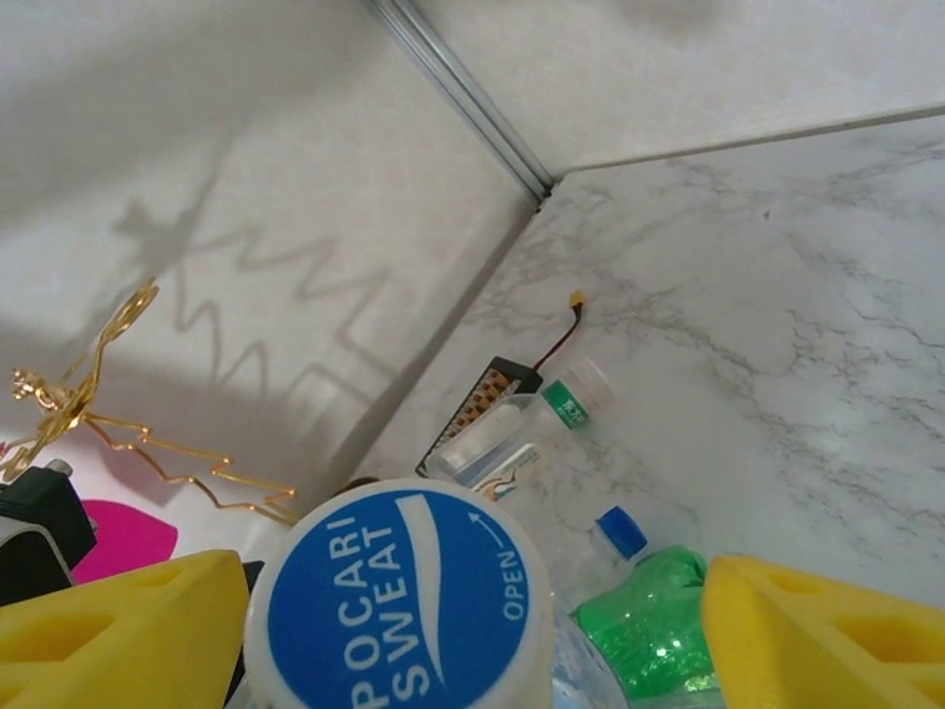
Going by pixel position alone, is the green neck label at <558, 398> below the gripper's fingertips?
no
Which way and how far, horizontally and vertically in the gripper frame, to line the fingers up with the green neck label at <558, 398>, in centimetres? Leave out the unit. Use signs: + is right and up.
(6.4, -14.7)
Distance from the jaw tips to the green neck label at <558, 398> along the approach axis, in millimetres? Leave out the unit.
335
